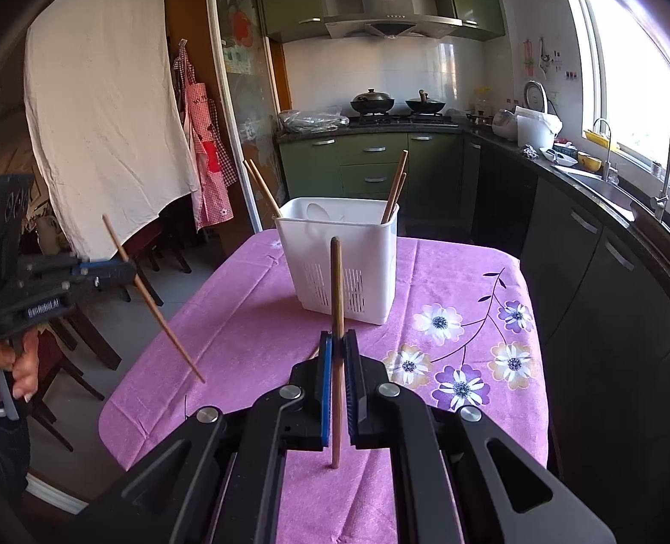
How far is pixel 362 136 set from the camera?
1.577 m

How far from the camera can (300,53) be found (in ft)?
5.288

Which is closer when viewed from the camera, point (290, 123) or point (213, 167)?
point (213, 167)

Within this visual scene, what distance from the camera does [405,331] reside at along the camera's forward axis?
13.44 inches

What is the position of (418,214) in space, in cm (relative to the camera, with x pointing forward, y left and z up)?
(190.0, -63.2, 43.9)

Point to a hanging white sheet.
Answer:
(101,124)

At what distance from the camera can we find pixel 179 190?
3.791 ft

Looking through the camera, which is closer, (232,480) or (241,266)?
(232,480)

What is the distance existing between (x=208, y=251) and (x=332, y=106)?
1.625 meters

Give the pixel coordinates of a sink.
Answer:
[601, 183]

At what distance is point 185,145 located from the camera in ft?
3.394

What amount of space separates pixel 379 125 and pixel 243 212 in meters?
1.065

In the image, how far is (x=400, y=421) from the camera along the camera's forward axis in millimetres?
65

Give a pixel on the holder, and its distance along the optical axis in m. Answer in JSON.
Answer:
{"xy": [367, 262], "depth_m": 0.292}

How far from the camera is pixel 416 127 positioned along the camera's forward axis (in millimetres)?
1494

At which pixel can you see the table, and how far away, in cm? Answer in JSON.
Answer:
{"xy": [250, 303], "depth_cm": 42.6}

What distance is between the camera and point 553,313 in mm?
726

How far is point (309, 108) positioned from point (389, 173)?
927 millimetres

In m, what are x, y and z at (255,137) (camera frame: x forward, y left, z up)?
(1.360, 0.469, 0.793)

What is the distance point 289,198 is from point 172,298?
3.797ft

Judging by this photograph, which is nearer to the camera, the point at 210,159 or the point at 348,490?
the point at 348,490
